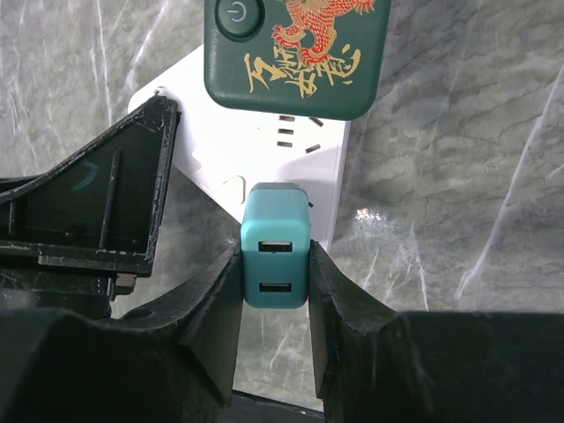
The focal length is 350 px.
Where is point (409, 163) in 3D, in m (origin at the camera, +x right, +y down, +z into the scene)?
(0.064, -0.024, 0.184)

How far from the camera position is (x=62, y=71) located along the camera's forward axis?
11.23 inches

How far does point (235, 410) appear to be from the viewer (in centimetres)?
7.0

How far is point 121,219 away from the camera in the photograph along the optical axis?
0.569 ft

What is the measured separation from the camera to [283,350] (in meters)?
0.032

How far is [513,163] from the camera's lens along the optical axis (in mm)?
163

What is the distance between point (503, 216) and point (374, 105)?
0.281ft

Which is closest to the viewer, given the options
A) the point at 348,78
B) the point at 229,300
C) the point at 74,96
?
the point at 229,300

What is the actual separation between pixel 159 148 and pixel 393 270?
0.146 metres

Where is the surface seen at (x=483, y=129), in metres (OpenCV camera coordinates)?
(0.093, -0.038, 0.164)

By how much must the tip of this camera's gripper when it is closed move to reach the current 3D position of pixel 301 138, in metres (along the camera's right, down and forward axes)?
(0.012, -0.053, 0.023)

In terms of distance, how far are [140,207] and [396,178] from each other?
135 millimetres

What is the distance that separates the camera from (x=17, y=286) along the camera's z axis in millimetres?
163

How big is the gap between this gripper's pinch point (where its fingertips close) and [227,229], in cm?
11.0

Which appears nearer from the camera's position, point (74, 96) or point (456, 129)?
point (456, 129)

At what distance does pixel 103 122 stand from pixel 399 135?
232mm

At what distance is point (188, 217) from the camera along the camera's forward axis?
26.6cm

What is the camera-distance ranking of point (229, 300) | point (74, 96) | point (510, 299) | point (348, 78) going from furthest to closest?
point (74, 96)
point (510, 299)
point (348, 78)
point (229, 300)

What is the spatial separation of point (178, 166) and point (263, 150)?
2.01 inches

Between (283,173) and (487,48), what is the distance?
0.362ft

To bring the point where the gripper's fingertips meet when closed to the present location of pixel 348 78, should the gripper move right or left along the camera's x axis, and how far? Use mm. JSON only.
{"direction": "right", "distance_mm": 25}

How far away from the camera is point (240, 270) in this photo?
0.398 ft

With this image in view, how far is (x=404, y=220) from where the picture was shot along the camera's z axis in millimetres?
193

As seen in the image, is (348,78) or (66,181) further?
(66,181)

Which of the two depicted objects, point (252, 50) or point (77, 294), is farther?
point (77, 294)

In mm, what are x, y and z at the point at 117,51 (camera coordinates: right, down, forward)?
(-126, -116, 253)

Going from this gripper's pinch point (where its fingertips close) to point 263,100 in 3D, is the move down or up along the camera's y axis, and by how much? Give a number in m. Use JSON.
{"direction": "up", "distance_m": 0.056}
